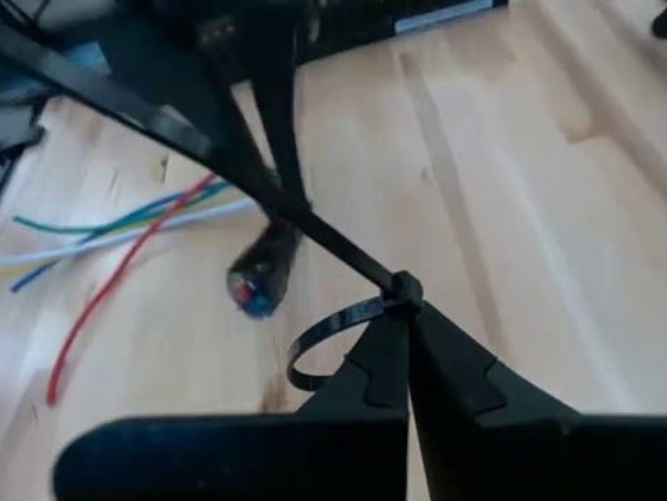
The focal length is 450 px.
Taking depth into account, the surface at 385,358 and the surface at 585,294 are 19 cm apart.
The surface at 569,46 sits 33 cm from the camera.
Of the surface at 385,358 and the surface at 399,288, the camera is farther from the surface at 399,288.
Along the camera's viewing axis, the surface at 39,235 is 41 cm out.
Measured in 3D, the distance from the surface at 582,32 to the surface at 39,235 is 48 cm.
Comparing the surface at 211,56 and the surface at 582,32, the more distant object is the surface at 582,32.
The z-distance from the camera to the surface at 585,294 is 22 cm.
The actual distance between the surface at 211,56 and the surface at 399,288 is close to 11 cm.
